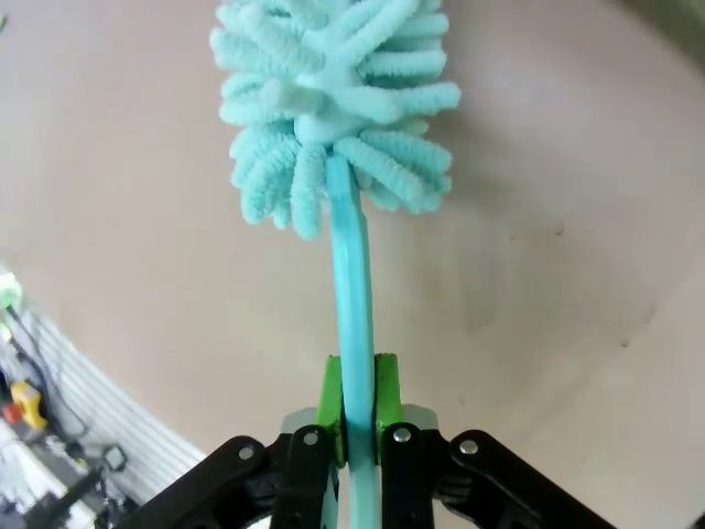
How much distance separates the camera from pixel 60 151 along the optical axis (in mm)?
269

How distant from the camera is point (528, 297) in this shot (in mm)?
204

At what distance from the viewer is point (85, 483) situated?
0.43 metres

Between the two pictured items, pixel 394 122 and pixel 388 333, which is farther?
pixel 388 333

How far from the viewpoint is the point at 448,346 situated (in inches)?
8.84

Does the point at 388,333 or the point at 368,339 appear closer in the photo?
the point at 368,339

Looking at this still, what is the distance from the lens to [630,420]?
20.4 centimetres

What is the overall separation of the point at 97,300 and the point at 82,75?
0.19m

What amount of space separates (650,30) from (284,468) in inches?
10.21

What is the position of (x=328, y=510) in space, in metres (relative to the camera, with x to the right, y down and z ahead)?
(-0.005, 0.053, 0.077)

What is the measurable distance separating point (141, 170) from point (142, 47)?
90 millimetres

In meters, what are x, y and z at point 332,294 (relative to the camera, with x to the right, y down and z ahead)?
(-0.012, 0.013, 0.235)

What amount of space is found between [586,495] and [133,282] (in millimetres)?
380

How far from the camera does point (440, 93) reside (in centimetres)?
9.6

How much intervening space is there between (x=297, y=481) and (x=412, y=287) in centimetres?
15.2

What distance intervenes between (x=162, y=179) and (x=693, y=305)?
0.35m

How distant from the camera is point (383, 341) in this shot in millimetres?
234

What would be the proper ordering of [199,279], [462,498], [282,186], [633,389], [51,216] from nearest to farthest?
[462,498]
[282,186]
[633,389]
[199,279]
[51,216]

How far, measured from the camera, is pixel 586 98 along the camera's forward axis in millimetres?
168

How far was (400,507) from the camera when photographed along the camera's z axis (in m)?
0.07

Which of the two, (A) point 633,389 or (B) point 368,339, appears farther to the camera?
(A) point 633,389

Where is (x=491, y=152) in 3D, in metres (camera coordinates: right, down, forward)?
(0.072, -0.061, 0.190)

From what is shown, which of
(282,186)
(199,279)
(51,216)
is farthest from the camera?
(51,216)
